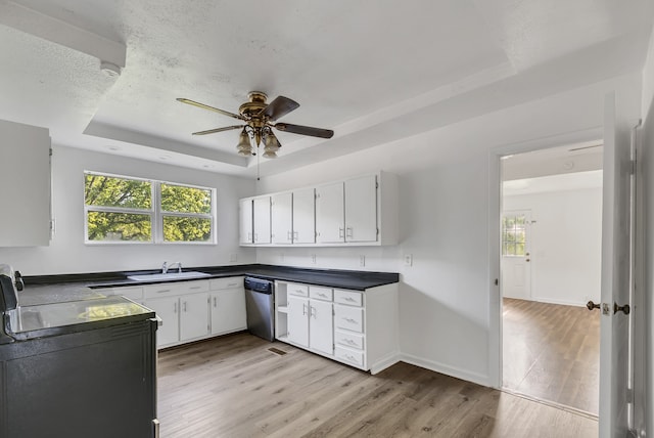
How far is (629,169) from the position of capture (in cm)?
188

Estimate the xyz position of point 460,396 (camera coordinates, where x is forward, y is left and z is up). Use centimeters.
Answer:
(256, -109, -145)

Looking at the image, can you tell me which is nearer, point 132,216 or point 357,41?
point 357,41

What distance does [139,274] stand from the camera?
4.07m

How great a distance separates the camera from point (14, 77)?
1945 mm

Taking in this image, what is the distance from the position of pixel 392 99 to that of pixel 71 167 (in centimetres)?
369

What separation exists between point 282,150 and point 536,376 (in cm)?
364

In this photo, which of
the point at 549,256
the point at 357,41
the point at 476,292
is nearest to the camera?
the point at 357,41

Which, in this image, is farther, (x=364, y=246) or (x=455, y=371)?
(x=364, y=246)

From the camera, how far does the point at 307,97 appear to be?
2762mm

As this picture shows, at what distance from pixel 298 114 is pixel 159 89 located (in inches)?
48.0

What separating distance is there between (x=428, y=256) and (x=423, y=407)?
1.34 meters

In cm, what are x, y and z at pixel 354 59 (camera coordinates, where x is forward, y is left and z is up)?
(218, -19, 110)

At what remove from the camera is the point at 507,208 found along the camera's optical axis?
23.7 feet

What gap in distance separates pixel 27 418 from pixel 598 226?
7.85 metres

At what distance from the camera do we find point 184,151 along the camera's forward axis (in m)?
3.96

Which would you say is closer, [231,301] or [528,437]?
[528,437]

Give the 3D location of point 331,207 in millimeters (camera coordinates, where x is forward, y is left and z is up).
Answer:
(3744, -55, 140)

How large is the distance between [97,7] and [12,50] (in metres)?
0.53

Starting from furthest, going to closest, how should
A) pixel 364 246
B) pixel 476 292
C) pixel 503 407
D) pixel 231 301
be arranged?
pixel 231 301, pixel 364 246, pixel 476 292, pixel 503 407

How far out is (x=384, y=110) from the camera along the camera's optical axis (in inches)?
118

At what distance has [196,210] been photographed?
15.8 feet

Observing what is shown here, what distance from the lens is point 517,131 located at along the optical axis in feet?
8.62
